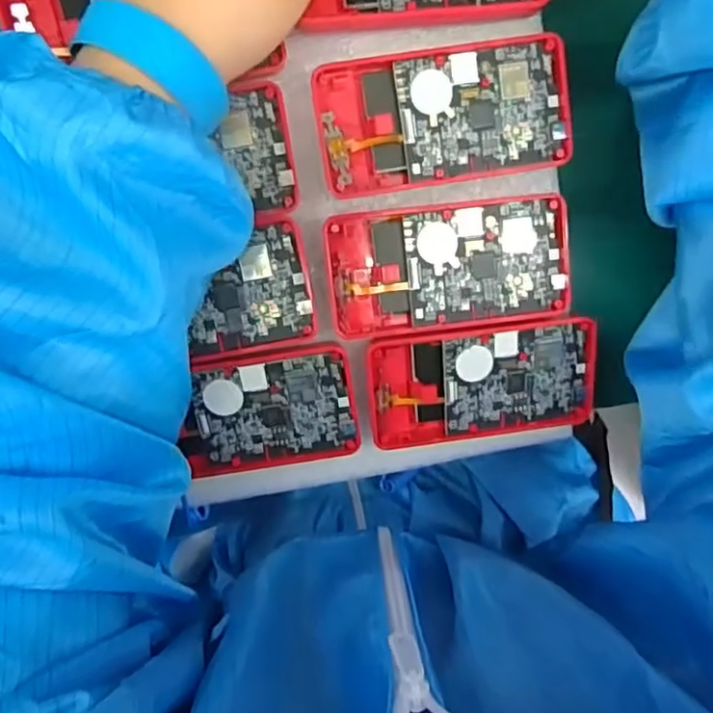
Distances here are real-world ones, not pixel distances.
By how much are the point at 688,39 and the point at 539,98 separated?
2.88 inches

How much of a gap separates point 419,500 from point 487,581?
15.5 cm

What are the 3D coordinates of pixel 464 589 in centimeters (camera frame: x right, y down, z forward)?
(5.1, 11.0, 29.4)

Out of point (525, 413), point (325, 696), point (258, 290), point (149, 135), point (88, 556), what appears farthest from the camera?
point (525, 413)

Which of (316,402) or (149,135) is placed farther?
(316,402)

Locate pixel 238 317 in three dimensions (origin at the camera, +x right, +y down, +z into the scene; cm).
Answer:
(-5.8, -1.9, 30.8)

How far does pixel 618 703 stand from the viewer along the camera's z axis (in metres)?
0.226

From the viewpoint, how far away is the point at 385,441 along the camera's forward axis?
333 mm

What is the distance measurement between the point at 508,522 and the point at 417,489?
0.071 m

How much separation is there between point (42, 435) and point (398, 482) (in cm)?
26.8

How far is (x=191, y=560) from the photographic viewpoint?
47.9 cm

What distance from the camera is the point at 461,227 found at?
0.311 metres

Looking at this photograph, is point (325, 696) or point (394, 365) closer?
point (325, 696)

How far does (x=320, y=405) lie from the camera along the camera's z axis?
32.1 centimetres

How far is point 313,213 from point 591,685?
9.34 inches

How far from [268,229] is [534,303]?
140 mm

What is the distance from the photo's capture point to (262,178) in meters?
0.304

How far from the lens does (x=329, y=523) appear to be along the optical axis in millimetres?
452

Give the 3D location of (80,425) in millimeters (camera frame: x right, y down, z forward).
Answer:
(-106, 26, 239)

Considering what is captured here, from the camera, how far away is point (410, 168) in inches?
11.93

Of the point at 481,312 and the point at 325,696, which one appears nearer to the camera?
the point at 325,696

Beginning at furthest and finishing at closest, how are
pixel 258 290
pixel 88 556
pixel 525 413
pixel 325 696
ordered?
pixel 525 413
pixel 258 290
pixel 325 696
pixel 88 556

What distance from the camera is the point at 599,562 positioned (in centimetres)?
30.9
